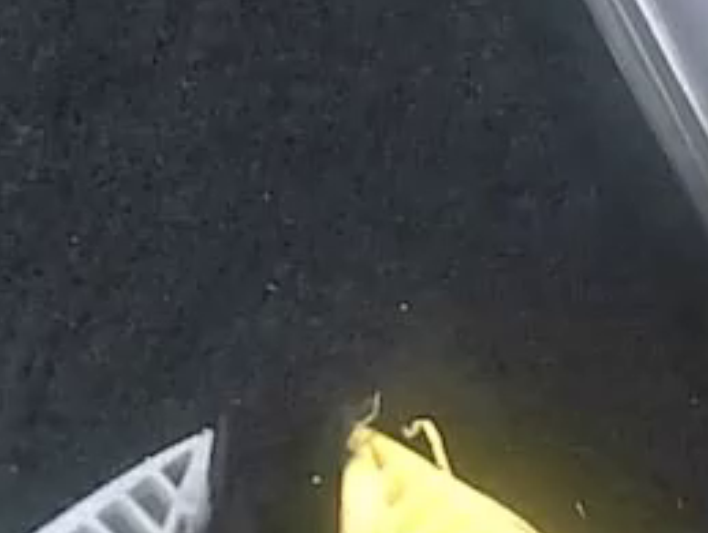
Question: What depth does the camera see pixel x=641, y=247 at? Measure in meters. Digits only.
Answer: 0.169

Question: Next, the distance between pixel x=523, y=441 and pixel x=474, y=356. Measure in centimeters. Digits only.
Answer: 1.3

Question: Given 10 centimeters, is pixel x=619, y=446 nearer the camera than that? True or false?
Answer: False.

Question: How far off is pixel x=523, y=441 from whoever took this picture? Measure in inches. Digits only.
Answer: 6.3

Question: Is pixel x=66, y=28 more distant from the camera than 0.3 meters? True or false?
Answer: False.

